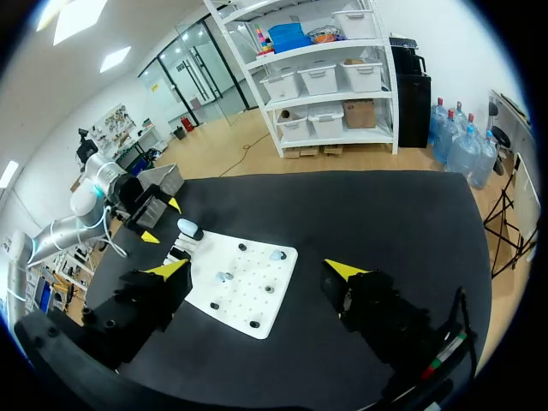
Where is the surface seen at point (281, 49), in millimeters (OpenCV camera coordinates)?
(137, -1134, 1007)

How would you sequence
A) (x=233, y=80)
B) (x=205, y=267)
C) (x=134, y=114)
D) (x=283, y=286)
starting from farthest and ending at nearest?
(x=134, y=114), (x=233, y=80), (x=205, y=267), (x=283, y=286)

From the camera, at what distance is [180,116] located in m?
4.016

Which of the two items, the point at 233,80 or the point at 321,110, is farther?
the point at 233,80

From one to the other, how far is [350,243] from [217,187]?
0.383 meters

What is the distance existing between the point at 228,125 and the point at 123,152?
2351 millimetres

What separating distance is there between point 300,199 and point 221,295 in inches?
9.43

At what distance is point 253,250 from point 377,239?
0.703ft

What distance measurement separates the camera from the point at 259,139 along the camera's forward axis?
2313 mm

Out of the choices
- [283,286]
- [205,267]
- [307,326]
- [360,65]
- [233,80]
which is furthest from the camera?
[233,80]

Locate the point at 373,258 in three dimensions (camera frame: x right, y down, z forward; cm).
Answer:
(16.7, 8.8, 22.7)

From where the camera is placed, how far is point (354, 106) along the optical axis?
49.48 inches

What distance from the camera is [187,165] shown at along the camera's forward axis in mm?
2634

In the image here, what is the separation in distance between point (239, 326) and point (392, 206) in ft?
1.073

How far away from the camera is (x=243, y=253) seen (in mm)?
321

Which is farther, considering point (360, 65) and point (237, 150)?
point (237, 150)

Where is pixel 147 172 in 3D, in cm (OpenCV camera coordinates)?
(-53.3, -12.6, 71.0)

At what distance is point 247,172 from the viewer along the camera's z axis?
1883 millimetres

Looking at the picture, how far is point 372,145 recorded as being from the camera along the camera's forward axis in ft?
4.715

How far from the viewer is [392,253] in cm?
21.6

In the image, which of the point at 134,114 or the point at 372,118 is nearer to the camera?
the point at 372,118

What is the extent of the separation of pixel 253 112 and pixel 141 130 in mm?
2785

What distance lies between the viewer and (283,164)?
1.750 metres
